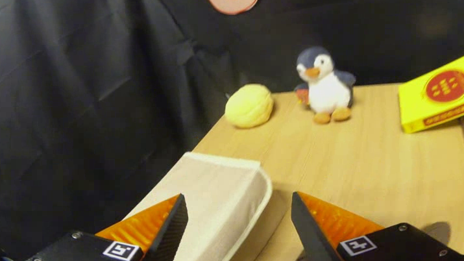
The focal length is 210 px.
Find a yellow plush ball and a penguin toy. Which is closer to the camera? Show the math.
Yellow plush ball: at (248, 105), depth ≈ 66.2 cm
Penguin toy: at (326, 86), depth ≈ 52.6 cm
Compare the depths: 52.6 < 66.2
Closer: penguin toy
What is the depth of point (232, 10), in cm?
81.0
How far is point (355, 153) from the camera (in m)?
0.415
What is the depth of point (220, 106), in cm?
124.9
